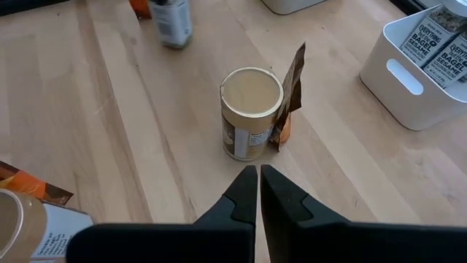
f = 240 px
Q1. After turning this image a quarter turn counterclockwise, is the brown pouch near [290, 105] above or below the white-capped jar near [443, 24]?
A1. below

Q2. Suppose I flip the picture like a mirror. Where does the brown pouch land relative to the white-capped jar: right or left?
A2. right

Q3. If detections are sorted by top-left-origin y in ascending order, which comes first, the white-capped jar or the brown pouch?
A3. the white-capped jar

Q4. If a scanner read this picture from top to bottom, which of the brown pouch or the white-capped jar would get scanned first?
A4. the white-capped jar

